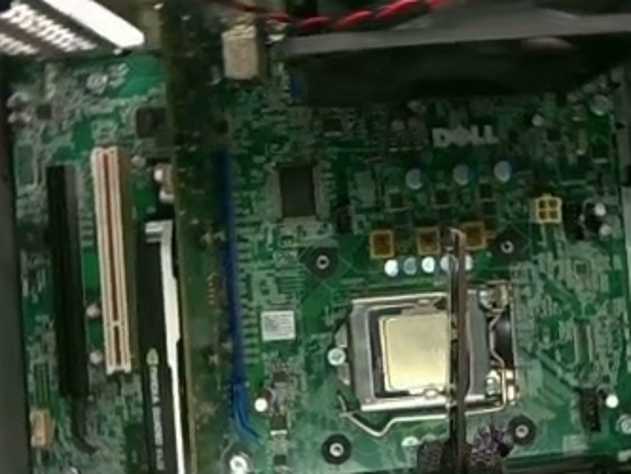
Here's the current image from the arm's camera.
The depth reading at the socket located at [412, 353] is 11.8 inches.
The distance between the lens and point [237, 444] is 12.3 inches.
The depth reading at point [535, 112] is 11.7 inches.
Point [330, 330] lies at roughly 12.1 inches from the camera.
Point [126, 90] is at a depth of 12.2 inches.
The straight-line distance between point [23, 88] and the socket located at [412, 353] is 7.4 inches.
